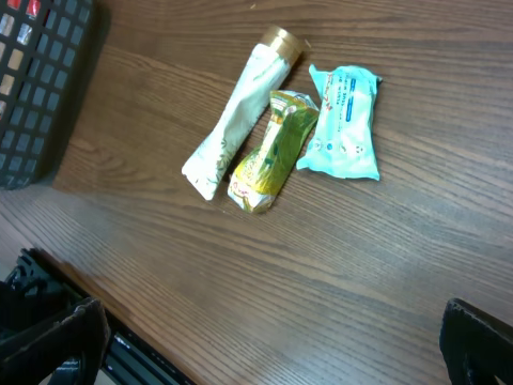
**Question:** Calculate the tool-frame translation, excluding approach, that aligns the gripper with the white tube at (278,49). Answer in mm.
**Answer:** 5 mm to the right, 54 mm up

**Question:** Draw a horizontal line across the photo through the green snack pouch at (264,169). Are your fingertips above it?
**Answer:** no

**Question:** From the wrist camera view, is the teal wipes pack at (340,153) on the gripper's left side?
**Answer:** no

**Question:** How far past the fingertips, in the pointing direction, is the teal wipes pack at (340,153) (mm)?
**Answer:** approx. 271 mm

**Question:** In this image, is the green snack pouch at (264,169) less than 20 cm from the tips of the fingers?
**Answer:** no

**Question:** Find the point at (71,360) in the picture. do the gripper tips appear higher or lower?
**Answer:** higher

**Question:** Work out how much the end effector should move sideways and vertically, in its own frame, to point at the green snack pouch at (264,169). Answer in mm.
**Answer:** 9 mm to the left, 62 mm down

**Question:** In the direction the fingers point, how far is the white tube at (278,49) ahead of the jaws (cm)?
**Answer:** approx. 35.6 cm

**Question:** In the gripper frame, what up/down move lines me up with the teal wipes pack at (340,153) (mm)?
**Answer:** 43 mm down

